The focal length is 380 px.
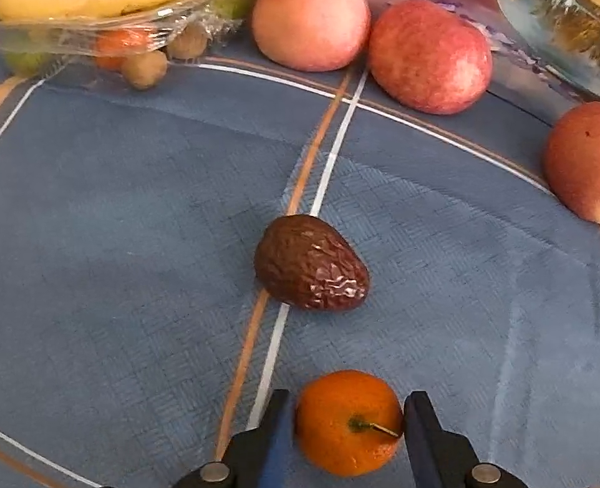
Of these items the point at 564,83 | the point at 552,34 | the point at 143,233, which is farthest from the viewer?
the point at 564,83

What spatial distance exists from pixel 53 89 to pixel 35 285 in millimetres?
132

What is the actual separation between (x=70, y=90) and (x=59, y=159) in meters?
0.059

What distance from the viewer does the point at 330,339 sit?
0.142 meters

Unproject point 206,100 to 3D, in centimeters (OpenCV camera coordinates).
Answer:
(-5.2, -7.8, 19.3)

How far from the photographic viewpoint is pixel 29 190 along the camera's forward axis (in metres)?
0.154

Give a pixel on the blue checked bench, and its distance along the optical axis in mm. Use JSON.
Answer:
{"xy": [58, 247], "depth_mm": 143}

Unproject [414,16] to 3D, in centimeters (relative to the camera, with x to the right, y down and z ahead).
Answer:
(6.0, -13.3, 18.5)

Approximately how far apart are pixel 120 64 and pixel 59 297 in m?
0.128

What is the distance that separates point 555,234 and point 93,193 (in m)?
0.245

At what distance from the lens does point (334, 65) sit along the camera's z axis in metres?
0.213

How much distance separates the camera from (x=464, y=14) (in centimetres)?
21.7

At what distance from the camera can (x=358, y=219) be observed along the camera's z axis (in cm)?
16.9

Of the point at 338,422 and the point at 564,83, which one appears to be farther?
the point at 564,83

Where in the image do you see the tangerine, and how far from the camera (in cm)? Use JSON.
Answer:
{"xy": [348, 423], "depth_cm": 10.2}

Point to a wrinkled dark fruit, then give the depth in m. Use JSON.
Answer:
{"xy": [311, 264], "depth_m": 0.133}

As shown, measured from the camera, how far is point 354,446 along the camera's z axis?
10.1 cm

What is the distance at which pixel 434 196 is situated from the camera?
18.3cm

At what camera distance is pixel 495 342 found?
150 millimetres
